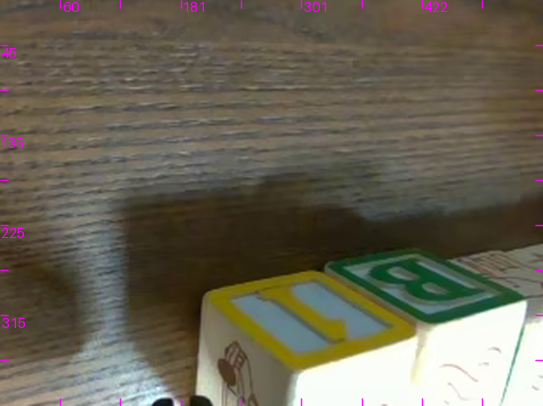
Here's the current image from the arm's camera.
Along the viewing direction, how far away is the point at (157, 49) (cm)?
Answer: 9.2 cm.
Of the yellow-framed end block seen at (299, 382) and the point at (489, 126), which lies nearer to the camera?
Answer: The yellow-framed end block seen at (299, 382).
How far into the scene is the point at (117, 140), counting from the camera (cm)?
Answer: 9.3 cm.
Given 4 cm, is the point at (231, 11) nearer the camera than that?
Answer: No.
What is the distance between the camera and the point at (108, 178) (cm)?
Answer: 9.3 cm.
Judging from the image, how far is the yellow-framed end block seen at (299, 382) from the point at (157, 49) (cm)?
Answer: 5.8 cm.
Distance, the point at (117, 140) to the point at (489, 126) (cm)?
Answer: 9.5 cm.
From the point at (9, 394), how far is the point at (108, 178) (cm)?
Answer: 4.3 cm.
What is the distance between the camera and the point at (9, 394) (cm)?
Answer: 9.4 cm.
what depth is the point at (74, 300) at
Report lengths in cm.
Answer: 9.6 cm.
